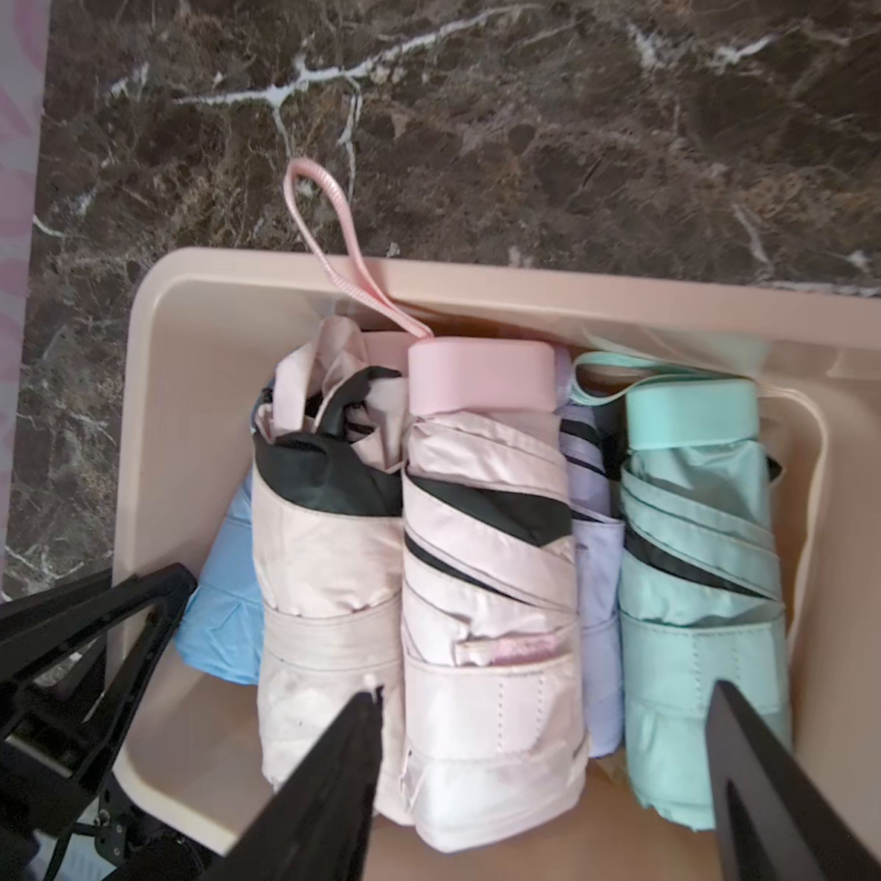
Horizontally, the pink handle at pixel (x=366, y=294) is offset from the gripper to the left.
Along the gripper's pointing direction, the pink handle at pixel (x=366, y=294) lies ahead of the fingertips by 10.6 cm.
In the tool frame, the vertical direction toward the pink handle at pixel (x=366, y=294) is up.
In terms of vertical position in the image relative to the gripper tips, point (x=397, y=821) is further down.
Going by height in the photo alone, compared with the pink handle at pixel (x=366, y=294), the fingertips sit lower.
